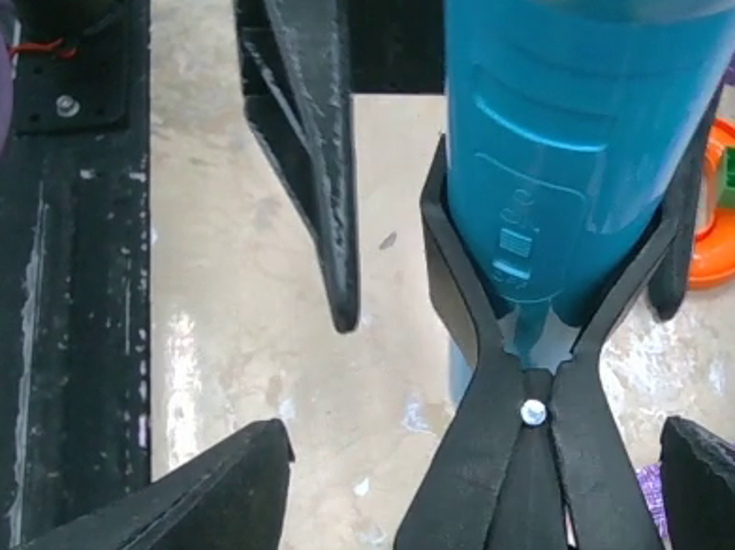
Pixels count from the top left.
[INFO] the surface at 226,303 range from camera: 48.5 cm
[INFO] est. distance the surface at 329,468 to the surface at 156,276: 15.9 cm
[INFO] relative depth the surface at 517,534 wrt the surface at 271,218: -39.0 cm
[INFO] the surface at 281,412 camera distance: 44.8 cm
